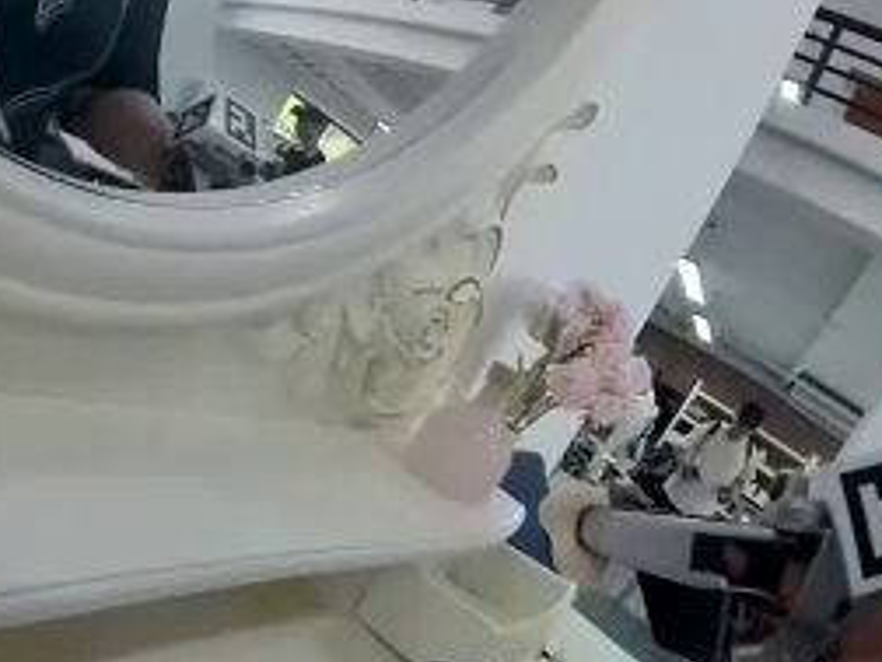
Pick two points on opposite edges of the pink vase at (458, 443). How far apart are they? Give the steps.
Actual size: about 8.0 cm
Edge pixels: (443, 406), (482, 500)
Size in the image = sqrt((482 - 443)^2 + (500 - 406)^2) = 102 px
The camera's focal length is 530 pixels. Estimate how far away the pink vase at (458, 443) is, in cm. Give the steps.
Depth = focal length * actual size / size in the image = 530 * 8.0 / 102 = 41.6 cm
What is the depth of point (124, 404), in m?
0.250
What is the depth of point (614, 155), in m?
0.530
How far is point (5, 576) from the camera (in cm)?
12.9
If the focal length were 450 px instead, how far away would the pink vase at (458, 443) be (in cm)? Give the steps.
Depth = focal length * actual size / size in the image = 450 * 8.0 / 102 = 35.3 cm
